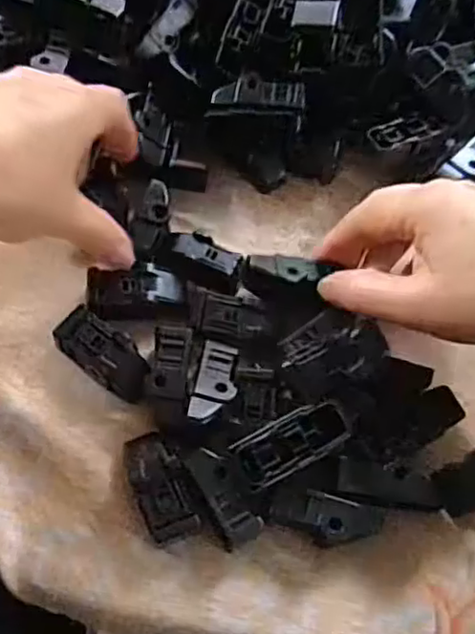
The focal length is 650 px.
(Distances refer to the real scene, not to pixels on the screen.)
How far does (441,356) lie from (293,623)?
14.8 cm

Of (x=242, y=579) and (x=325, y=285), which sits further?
(x=325, y=285)

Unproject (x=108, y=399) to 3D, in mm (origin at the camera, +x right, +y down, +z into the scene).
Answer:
(-60, 39, 298)

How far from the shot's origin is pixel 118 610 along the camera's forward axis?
0.264 m

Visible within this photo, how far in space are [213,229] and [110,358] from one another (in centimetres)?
9.7

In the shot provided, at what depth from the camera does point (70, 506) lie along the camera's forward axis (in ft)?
0.909

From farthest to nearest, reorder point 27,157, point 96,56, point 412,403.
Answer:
point 96,56 > point 412,403 > point 27,157

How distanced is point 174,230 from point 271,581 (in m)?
0.180

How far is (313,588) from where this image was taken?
0.276 meters

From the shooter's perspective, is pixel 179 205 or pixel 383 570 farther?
pixel 179 205

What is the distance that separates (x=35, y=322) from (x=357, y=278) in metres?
0.155

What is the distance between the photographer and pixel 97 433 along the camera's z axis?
0.292m

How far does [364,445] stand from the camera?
28.7 centimetres

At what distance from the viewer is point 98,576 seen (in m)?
0.267

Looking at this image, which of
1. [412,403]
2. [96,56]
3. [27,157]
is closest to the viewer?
[27,157]

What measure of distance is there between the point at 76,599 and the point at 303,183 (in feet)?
0.803

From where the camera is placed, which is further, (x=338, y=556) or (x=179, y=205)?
(x=179, y=205)

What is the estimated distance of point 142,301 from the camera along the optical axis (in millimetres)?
309

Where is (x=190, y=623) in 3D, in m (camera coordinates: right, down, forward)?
(-0.019, 0.129, 0.263)

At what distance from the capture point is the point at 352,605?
275 millimetres

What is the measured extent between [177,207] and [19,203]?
124 millimetres

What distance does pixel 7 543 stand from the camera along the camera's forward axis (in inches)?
10.45

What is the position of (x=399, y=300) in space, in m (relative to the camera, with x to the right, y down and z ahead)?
(0.067, -0.007, 0.280)
